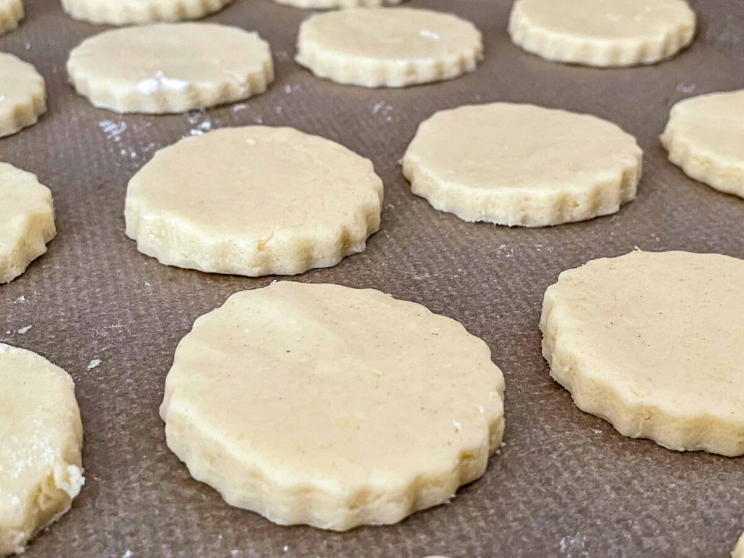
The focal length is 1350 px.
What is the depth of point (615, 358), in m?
0.258
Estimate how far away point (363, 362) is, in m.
0.253
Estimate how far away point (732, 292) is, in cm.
27.7
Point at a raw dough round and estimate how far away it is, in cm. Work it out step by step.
Location: (332, 404)
Endpoints: (166, 395), (502, 416)
Span in pixels = sqrt((502 - 166)^2 + (416 - 395)^2) = 337 px
Real span: about 6.1 cm
Distance = focal length * real span / span in pixels = 1350 * 6.1 / 337 = 24.4 cm
